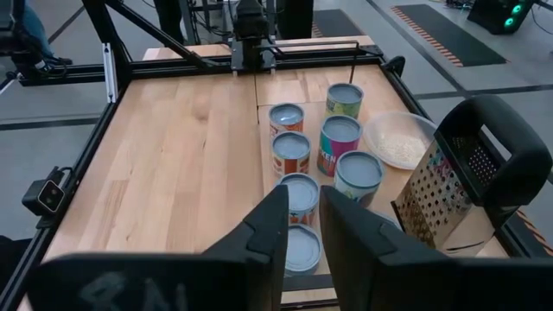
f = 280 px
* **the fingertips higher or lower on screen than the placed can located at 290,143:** lower
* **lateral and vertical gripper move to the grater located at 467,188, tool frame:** 8 inches to the right, 3 inches down
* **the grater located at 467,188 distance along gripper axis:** 7 inches
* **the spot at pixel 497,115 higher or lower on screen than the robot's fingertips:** higher
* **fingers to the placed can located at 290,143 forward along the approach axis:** 13 inches
